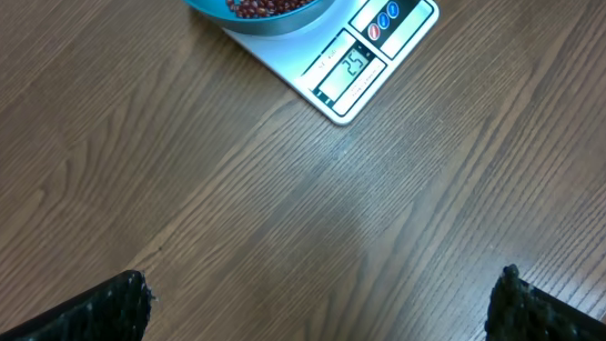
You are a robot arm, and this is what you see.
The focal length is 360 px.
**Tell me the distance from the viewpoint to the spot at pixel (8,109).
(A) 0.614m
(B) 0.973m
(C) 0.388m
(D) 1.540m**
(C) 0.388m

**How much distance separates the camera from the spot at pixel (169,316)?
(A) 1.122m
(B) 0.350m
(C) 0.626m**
(B) 0.350m

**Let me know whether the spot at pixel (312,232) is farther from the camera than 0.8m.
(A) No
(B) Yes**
(A) No

